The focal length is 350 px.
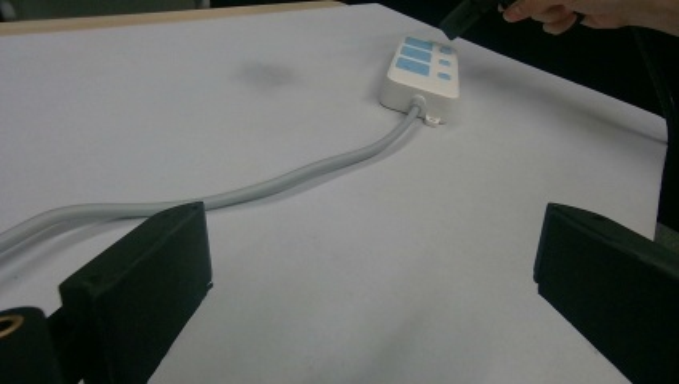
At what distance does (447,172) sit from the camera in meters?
0.276

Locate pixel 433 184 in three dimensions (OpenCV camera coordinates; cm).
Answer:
(7.0, -0.6, 26.0)

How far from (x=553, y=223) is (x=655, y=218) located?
0.289m

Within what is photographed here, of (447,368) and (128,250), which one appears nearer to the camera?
(128,250)

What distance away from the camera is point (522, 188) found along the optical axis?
0.915ft

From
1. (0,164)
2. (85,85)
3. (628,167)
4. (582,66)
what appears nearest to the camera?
(0,164)

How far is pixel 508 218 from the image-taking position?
247mm

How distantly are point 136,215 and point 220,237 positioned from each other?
0.046 m

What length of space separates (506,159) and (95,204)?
12.08 inches

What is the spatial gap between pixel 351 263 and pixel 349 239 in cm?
1.7

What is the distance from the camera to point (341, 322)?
0.541 ft

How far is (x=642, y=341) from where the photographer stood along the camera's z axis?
0.216 feet

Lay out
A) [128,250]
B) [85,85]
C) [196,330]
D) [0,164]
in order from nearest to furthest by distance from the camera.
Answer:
[128,250] → [196,330] → [0,164] → [85,85]

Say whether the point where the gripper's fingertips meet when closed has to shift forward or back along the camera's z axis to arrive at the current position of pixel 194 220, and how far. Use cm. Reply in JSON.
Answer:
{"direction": "back", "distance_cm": 3.6}

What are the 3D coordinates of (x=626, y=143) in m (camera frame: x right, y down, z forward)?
(0.319, -0.055, 0.382)

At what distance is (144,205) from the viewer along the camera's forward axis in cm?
18.8

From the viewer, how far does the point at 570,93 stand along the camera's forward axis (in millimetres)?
470

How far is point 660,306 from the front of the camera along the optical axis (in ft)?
0.206

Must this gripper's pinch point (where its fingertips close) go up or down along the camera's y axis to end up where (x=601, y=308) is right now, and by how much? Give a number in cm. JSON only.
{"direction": "down", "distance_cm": 1.7}

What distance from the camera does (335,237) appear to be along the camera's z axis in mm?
204

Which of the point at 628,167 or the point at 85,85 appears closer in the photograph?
the point at 85,85

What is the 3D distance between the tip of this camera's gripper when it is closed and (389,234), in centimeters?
10.4

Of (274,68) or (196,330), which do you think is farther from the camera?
(274,68)

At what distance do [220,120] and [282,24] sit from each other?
0.253 m

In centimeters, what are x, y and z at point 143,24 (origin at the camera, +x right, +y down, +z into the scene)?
(-21.4, -18.3, 37.5)

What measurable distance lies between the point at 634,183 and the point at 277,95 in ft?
1.115

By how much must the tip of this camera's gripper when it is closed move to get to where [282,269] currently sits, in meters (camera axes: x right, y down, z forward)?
(-0.039, 0.033, 0.068)
